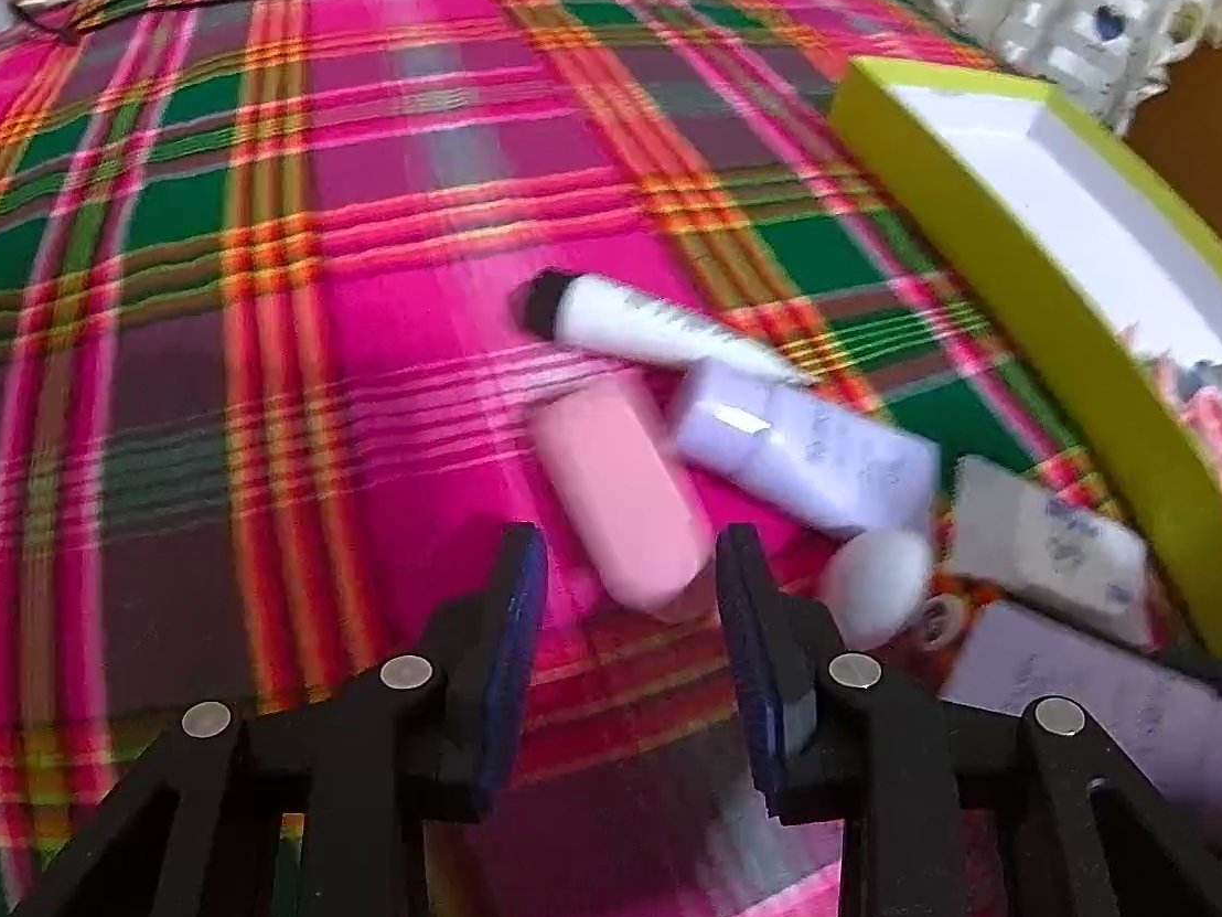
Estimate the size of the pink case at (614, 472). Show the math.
Real size ≈ 5.1 cm
Endpoints: (577, 390), (682, 618)
Size in pixels = √((682 − 577)² + (618 − 390)²) = 251 px
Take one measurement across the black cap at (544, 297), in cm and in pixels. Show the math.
Real size ≈ 1.6 cm
Endpoints: (532, 333), (554, 269)
Size in pixels = √((554 − 532)² + (333 − 269)²) = 68 px
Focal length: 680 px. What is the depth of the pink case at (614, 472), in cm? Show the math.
Distance from the camera = focal length × real size / size in pixels = 680 × 5.1 / 251 = 13.8 cm
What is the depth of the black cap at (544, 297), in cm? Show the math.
Distance from the camera = focal length × real size / size in pixels = 680 × 1.6 / 68 = 16.0 cm
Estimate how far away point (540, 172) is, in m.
0.217
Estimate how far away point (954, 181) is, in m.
0.210
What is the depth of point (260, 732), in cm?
6.6
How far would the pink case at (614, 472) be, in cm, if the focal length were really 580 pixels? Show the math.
Distance from the camera = focal length × real size / size in pixels = 580 × 5.1 / 251 = 11.8 cm
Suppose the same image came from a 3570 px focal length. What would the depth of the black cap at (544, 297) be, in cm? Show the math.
Distance from the camera = focal length × real size / size in pixels = 3570 × 1.6 / 68 = 84.0 cm
